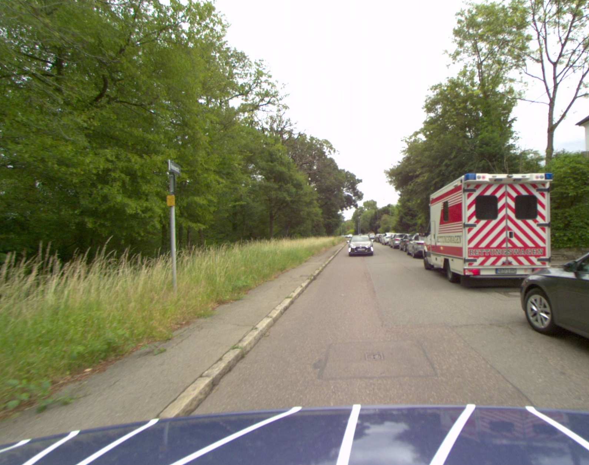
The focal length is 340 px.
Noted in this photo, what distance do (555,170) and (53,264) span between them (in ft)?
60.2

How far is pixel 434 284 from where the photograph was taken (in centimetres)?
986

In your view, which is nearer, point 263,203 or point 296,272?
point 296,272

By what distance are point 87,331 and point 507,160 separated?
62.8 ft

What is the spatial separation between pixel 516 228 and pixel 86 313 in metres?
8.50

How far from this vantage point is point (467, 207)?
7.56 meters

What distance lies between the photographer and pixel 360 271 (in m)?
14.4

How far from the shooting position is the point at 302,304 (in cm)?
837

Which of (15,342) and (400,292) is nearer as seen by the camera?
(15,342)

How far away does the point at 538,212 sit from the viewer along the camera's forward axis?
698 centimetres

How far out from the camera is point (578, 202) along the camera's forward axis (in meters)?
13.4

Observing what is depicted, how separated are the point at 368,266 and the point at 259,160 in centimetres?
1467

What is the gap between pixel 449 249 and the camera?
28.1 feet

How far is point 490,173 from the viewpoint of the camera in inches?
667

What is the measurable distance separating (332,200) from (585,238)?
5399cm

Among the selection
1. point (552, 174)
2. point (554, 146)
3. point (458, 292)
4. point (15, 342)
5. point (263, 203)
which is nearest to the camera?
point (15, 342)

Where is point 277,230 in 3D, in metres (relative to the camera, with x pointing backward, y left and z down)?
(-36.16, 1.38, -0.16)

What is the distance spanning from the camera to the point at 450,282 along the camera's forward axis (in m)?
9.20

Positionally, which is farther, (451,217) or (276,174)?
(276,174)

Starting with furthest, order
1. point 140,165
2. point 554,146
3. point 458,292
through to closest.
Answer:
point 554,146 → point 140,165 → point 458,292

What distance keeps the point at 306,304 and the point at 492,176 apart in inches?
554

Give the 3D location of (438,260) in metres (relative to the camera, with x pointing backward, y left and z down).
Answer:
(-10.07, -4.61, 0.89)

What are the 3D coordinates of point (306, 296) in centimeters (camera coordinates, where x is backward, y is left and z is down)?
(-941, -40, 177)
